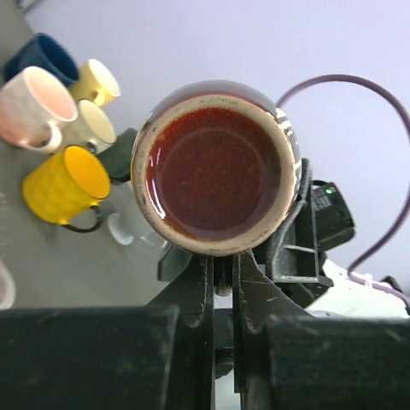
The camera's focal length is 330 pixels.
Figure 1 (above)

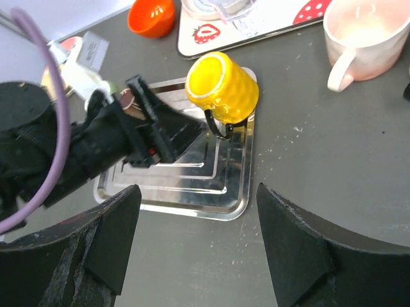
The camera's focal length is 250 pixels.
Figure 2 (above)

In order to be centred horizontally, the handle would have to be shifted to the left.
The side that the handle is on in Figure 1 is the left.
